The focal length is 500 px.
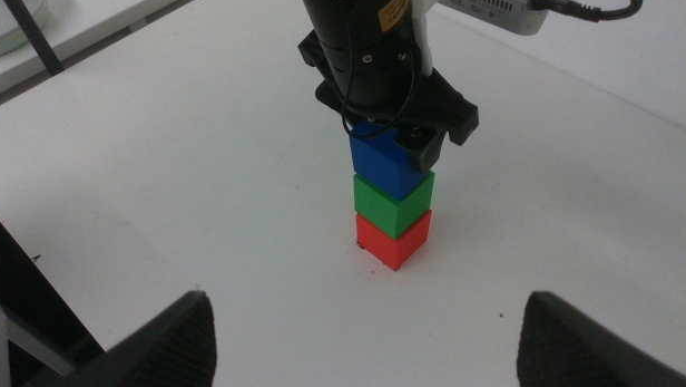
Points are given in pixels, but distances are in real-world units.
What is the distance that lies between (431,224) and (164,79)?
40.4cm

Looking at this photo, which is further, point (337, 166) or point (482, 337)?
point (337, 166)

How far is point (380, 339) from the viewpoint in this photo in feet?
1.448

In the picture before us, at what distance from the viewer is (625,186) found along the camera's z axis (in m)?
0.553

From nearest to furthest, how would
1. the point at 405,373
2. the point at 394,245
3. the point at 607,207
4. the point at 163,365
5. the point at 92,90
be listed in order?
the point at 163,365 → the point at 405,373 → the point at 394,245 → the point at 607,207 → the point at 92,90

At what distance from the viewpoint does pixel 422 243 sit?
1.637ft

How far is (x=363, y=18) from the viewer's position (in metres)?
0.254

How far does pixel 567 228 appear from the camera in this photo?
518mm

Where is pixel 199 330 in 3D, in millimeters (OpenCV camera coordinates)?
(-30, 29, 106)

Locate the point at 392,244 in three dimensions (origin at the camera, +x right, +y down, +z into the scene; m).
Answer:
(0.045, 0.046, 0.453)

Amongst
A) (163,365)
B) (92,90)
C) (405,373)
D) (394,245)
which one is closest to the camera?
(163,365)

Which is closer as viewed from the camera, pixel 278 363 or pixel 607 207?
pixel 278 363

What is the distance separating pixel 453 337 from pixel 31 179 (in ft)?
1.599

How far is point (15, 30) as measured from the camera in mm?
711

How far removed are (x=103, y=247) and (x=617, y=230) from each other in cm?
52.1

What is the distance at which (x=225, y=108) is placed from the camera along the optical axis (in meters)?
0.631

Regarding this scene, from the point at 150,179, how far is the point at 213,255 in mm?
133

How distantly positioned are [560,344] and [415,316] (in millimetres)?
365

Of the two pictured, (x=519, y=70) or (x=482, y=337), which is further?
(x=519, y=70)

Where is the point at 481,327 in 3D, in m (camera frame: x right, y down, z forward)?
(0.123, 0.119, 0.449)

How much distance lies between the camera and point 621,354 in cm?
8.8

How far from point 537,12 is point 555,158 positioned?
31.5cm

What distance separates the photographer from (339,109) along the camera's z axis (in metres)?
0.352
